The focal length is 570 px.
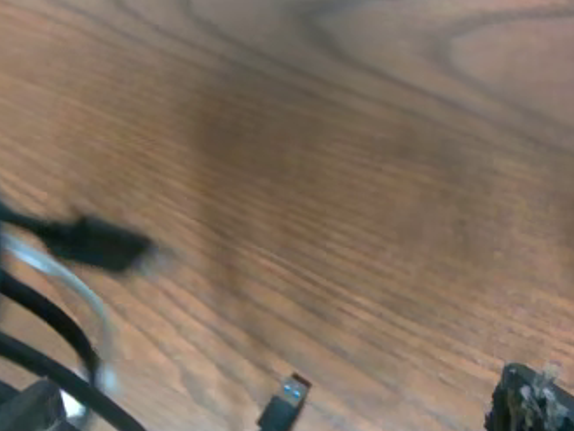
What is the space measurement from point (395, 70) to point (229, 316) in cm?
17.5

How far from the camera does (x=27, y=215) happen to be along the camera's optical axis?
399mm

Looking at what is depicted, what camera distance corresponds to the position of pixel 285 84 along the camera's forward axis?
1.194 feet

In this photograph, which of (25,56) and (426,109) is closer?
(426,109)

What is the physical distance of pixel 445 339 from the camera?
28.1 centimetres

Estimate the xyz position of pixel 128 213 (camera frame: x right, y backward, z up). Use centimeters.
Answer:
(-10.5, -37.0, 0.1)

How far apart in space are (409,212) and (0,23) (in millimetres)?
400

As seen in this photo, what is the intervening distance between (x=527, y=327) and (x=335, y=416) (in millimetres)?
102

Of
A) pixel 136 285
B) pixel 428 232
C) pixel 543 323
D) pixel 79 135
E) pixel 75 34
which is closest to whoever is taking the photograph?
pixel 543 323

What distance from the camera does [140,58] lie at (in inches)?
16.32

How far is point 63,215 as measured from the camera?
1.274ft

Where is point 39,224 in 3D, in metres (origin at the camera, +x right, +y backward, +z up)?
(-0.175, -0.393, -0.006)

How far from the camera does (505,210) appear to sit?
293 millimetres

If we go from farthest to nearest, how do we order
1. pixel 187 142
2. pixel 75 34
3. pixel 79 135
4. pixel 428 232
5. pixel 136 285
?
pixel 75 34 > pixel 79 135 > pixel 187 142 > pixel 136 285 > pixel 428 232

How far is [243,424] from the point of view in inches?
11.72

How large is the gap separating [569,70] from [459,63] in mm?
57

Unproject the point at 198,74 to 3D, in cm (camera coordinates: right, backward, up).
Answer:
(-6.2, -39.2, 9.8)

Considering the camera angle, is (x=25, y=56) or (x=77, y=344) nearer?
(x=77, y=344)

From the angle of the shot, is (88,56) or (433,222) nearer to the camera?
(433,222)

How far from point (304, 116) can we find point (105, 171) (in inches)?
5.70

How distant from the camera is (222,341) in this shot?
1.043 feet

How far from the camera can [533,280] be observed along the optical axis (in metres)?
0.277

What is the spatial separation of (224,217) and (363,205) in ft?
0.281
